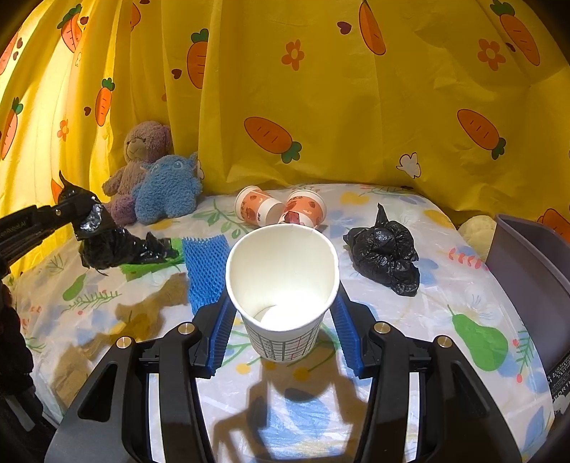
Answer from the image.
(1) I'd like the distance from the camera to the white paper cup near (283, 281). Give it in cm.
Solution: 14.4 cm
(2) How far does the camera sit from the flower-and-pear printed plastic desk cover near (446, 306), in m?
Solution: 0.190 m
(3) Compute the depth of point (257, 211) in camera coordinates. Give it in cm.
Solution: 37.7 cm
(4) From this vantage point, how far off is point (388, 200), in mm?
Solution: 420 mm
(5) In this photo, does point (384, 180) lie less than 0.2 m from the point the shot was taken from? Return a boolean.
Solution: false
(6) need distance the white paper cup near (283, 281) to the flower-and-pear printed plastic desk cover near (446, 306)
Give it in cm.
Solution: 19.5 cm
